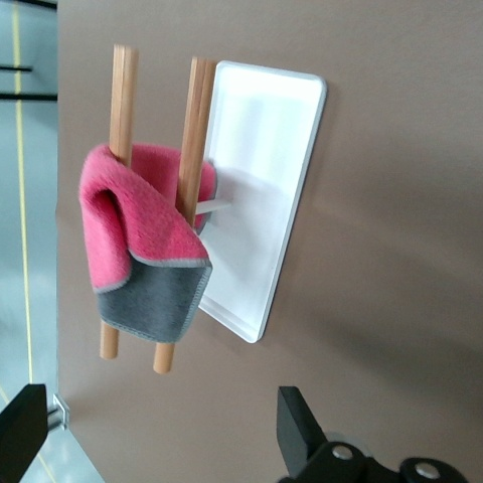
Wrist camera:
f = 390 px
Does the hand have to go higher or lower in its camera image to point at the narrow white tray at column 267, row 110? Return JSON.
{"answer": "up"}
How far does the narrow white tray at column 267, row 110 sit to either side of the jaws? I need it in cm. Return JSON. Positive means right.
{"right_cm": 7.3}
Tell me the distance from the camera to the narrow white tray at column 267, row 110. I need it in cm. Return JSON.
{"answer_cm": 31.3}
